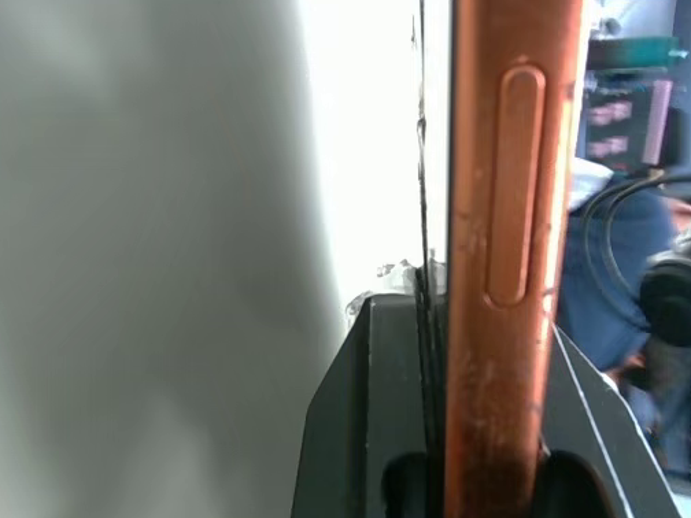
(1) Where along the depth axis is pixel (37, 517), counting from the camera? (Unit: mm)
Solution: 72
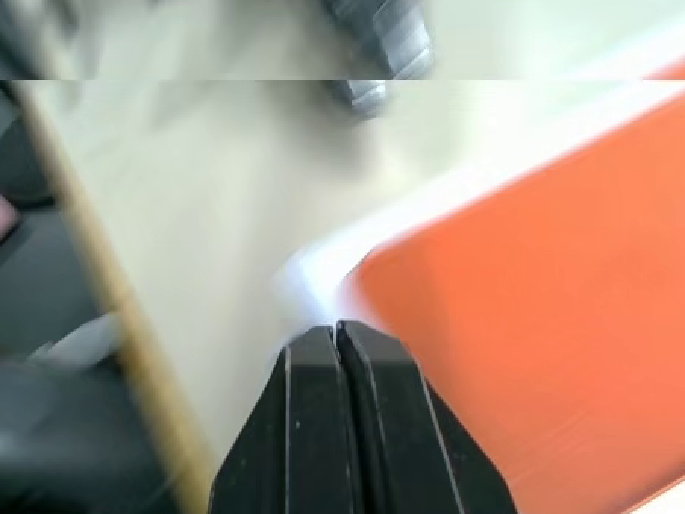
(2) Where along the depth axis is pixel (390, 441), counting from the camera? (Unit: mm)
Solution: 64
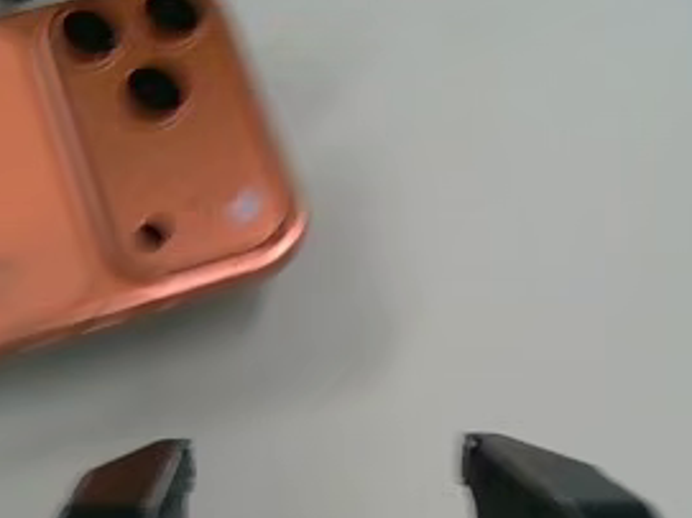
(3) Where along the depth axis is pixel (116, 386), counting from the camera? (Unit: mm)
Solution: 235
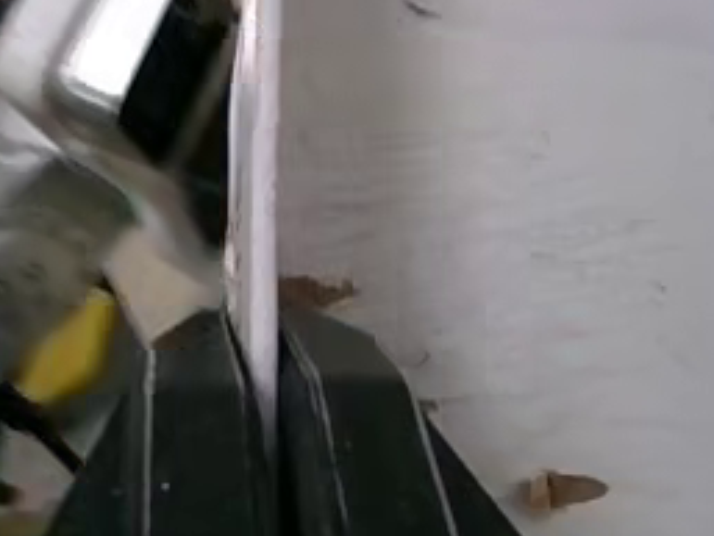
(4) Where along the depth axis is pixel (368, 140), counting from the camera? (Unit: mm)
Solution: 133
